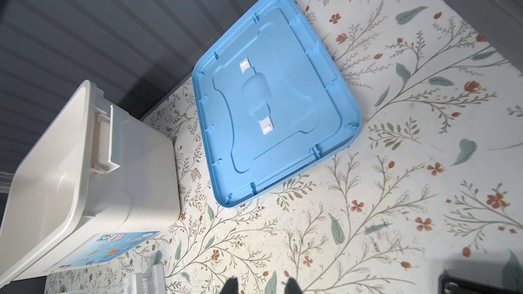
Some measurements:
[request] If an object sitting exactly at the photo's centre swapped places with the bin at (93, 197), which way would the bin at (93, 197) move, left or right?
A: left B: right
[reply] B
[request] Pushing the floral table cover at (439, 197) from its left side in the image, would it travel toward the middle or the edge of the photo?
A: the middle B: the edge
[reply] B
